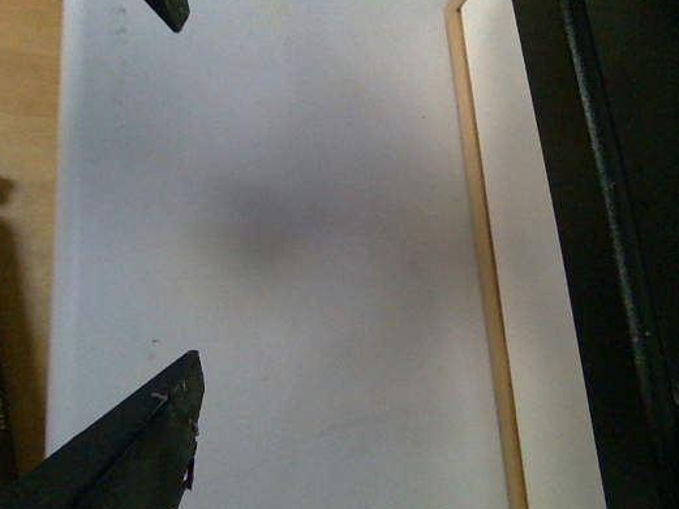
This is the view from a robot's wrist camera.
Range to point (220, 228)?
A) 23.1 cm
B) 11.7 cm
A
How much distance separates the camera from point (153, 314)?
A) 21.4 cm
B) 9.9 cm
A
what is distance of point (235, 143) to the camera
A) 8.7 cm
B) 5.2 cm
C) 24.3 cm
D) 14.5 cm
C
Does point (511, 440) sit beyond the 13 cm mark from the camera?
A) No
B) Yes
B
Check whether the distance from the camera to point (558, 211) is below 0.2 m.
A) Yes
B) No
A
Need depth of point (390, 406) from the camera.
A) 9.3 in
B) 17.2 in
A
